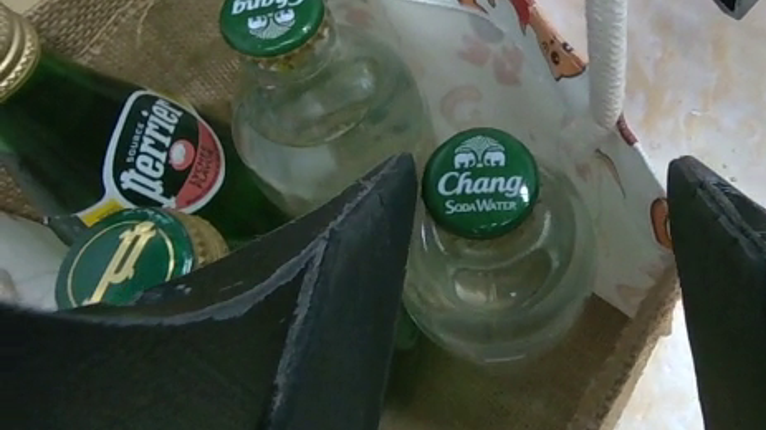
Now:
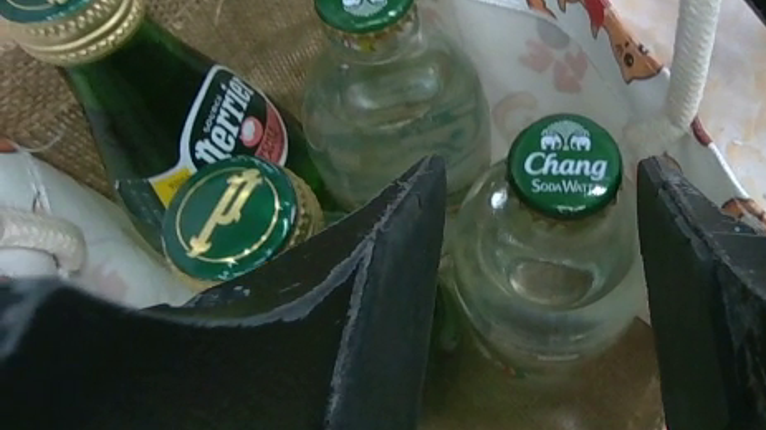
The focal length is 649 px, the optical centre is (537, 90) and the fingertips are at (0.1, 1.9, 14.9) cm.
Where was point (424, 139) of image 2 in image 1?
[365, 146]
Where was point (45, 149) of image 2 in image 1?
out of view
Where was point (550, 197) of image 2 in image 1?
[464, 217]
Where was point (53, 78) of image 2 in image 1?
out of view
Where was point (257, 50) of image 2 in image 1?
[192, 62]
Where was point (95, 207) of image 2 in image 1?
[32, 242]
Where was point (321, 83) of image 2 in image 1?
[247, 101]
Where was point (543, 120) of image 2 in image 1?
[461, 134]
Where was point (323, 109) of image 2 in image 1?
[251, 129]
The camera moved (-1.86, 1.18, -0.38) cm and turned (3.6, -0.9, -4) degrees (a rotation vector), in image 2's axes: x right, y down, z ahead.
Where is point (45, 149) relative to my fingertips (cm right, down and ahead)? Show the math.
In image 1: out of view, so can't triangulate
Estimated depth ~ 19.9 cm
Right of the camera ~ -15.3 cm
Down from the camera ~ 1.8 cm
Offset = (right, down, depth) - fingertips = (-15.3, 1.8, 19.9) - (0.1, 1.9, 14.9) = (-15.4, -0.1, 5.0) cm
Would the fingertips close on that exact spot? no
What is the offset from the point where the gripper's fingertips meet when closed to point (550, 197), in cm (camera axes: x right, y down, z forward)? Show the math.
In image 1: (464, 217)
Lens distortion: small
Without the rotation = (464, 217) rotated by (-3.6, 0.9, 4) degrees = (463, 254)
Parallax in x = 463 - 550 = -87 px
Pixels from centre = 463 - 537 = -74 px
Depth = (focal length * move right - pixels from centre * move ahead) / parallax = (649 * (-1.86) - (-74) * (-0.38)) / (-87) = (-1207.14 - 28.12) / (-87) = -1235.26 / (-87) = 14.2 cm
Right of the camera = (x - centre x) * depth / focal length = (550 - 537) * 14.2 / 649 = 0.3 cm
Down from the camera = (y - centre y) * depth / focal length = (197 - 90) * 14.2 / 649 = 2.3 cm
Offset = (right, down, depth) - fingertips = (0.3, 2.3, 14.2) - (0.1, 1.9, 14.9) = (0.2, 0.4, -0.7) cm
Would the fingertips close on that exact spot? yes
